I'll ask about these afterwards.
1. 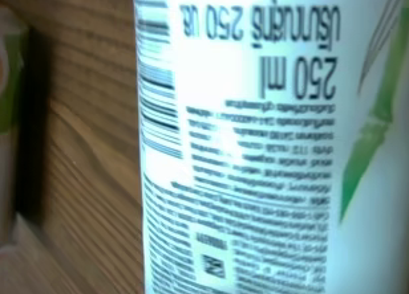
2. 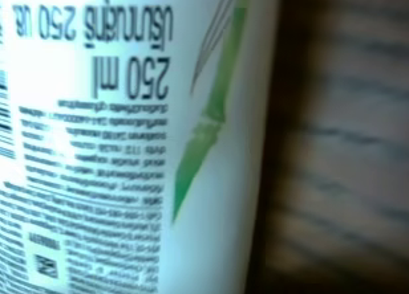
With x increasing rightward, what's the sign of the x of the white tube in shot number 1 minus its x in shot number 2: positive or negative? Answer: Positive.
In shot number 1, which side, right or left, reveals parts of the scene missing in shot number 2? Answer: Left.
